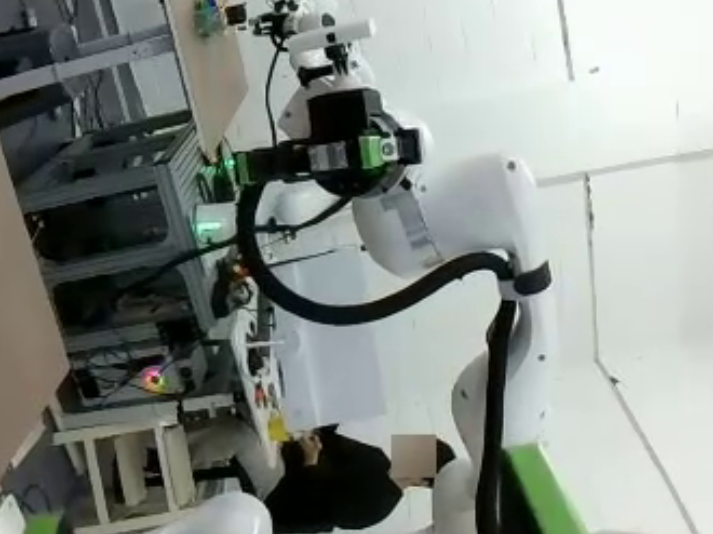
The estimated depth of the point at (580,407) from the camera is 4.3 metres.
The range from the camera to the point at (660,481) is 3.5 metres.
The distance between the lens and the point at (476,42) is 4.1 metres.
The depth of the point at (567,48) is 4.0 metres.
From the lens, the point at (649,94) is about 4.1 metres away.
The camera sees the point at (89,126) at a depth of 3.4 metres.
